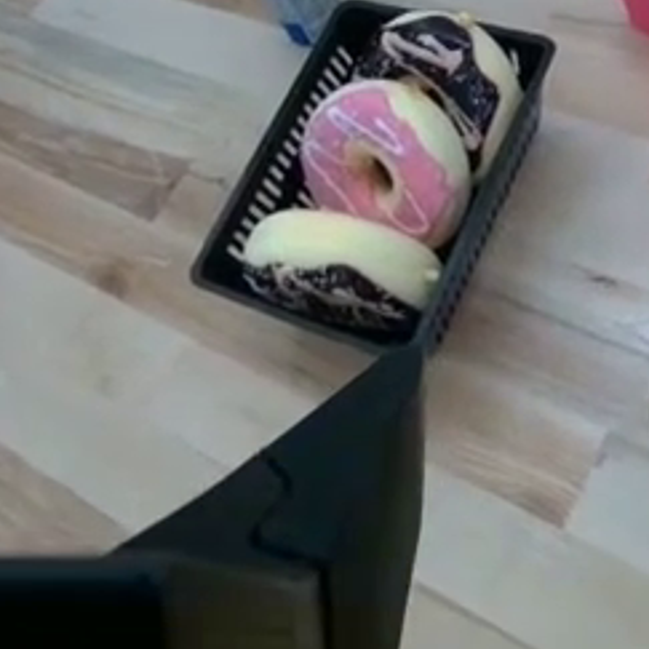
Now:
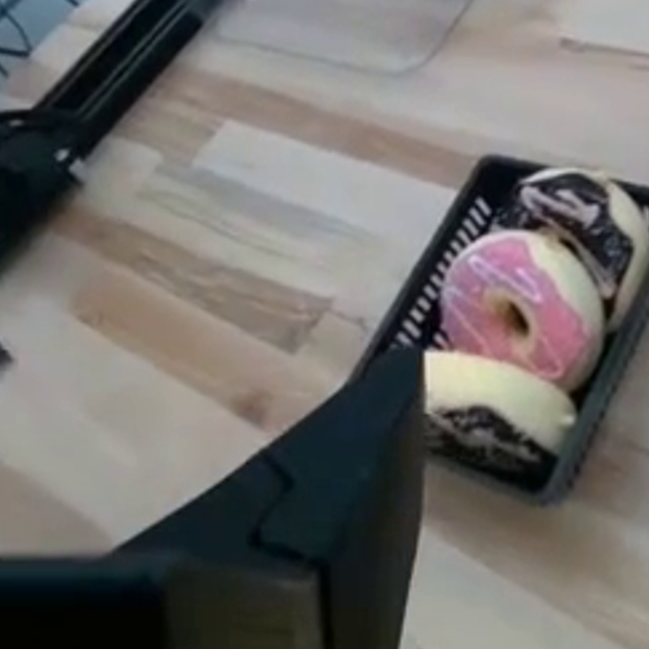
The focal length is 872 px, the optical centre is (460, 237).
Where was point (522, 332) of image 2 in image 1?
[386, 187]
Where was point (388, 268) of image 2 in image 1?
[246, 124]
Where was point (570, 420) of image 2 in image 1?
[435, 275]
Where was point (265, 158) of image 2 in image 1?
[110, 9]
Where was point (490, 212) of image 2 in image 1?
[351, 61]
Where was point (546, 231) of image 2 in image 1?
[408, 79]
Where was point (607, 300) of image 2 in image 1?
[473, 151]
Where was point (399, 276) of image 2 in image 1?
[257, 132]
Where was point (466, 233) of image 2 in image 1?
[326, 84]
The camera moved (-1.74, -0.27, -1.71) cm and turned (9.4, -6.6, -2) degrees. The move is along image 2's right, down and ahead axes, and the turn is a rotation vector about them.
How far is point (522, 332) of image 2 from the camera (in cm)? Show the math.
In image 1: (386, 187)
Lens distortion: small
Corrected for the turn = (386, 187) rotated by (-9.4, 6.6, 2) degrees = (486, 330)
Disparity in x = 486 − 522 = -36 px
Pixels from centre = 486 − 460 = 26 px
Depth = (focal length × move right − pixels from centre × move ahead) / disparity = (872 × (-1.74) − 26 × (-1.71)) / (-36) = (-1517.28 − (-44.46)) / (-36) = -1472.82 / (-36) = 40.9 cm
